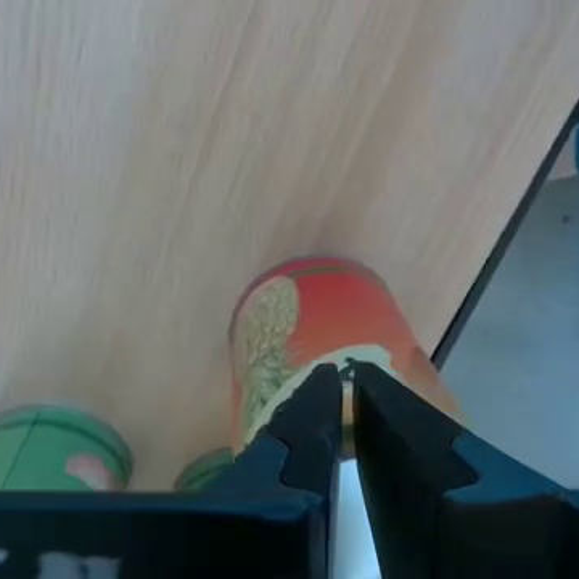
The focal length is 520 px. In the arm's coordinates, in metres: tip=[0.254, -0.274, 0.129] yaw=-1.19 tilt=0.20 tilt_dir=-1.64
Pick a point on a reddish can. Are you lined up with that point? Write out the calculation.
Reddish can: at (311, 348)
Spot straight below the gripper: (275, 243)
Gap right in the picture: about 0.000 m
Gap up in the picture: about -0.010 m
Picture right, in the arm's axes = (cos(yaw), sin(yaw)) = (cos(-1.19), sin(-1.19)) = (0.372, -0.928)
Picture up, in the arm's axes = (-sin(yaw), cos(yaw)) = (0.928, 0.372)
Move = gap right * picture right + gap up * picture up = 0.000 * (0.372, -0.928) + (-0.010) * (0.928, 0.372) = (-0.009, -0.004) m
Target = tip + move = (0.254, -0.274) + (-0.009, -0.004) = (0.245, -0.278) m
Length of the move = sqrt((-0.009)^2 + (-0.004)^2) = 0.010 m
Lined up (within 0.02 m)? 0.010 < 0.02, so yes
